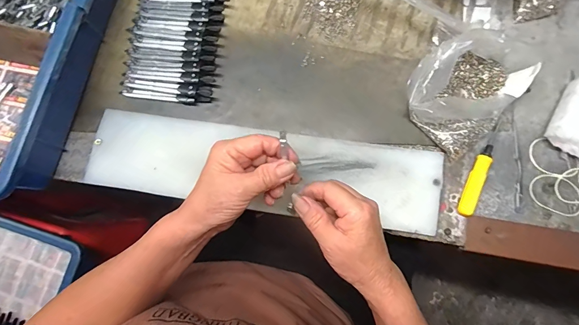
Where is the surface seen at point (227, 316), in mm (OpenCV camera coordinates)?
(-58, 144, 318)

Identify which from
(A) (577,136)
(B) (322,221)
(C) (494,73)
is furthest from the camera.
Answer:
(C) (494,73)

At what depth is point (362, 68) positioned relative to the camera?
421 mm

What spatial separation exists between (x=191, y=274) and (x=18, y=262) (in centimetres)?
32.1

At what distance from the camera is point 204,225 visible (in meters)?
0.295

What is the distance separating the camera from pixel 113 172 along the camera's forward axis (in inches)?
15.72

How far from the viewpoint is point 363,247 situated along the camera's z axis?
0.288 metres

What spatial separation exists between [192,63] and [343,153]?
20.9 centimetres

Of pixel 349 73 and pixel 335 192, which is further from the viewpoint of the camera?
pixel 349 73

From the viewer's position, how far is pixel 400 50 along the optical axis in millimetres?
418

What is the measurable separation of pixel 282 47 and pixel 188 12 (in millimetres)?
126

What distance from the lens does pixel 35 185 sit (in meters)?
0.376

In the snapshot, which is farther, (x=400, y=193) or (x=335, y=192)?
(x=400, y=193)

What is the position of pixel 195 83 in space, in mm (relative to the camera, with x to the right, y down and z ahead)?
(-112, -94, 407)

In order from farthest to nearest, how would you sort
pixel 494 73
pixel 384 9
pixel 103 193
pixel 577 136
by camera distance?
pixel 103 193
pixel 384 9
pixel 494 73
pixel 577 136

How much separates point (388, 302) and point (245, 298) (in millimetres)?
147

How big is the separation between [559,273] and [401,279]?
89.6cm

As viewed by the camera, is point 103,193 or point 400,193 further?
point 103,193

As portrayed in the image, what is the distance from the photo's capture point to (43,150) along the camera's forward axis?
369 millimetres

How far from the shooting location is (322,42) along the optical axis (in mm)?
427

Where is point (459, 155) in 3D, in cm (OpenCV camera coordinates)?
(19.0, -0.8, 38.2)

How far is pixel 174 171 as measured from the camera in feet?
1.304

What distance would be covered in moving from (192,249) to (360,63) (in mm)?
290
